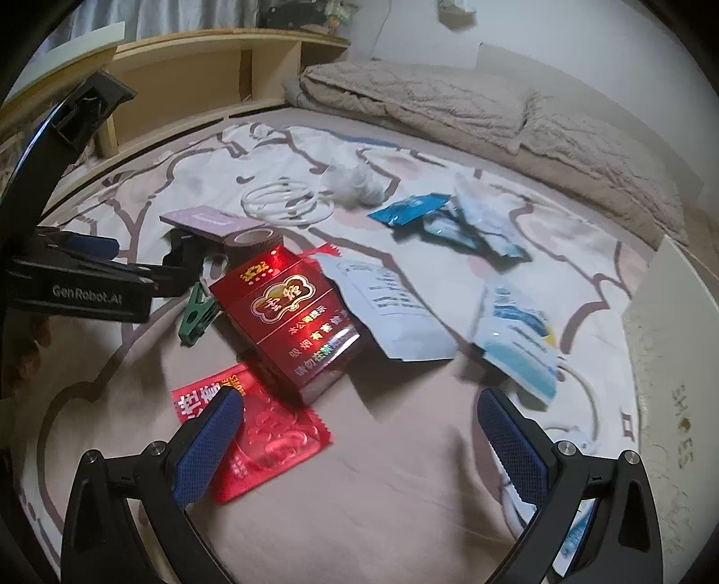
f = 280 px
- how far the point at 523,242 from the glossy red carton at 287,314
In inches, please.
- about 10.3in
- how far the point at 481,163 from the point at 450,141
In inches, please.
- about 4.8in
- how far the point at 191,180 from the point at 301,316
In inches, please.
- about 12.2in
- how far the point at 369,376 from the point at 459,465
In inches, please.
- about 2.6in
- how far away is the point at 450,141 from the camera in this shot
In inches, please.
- about 24.1in
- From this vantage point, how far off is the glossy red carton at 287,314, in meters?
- about 0.136m
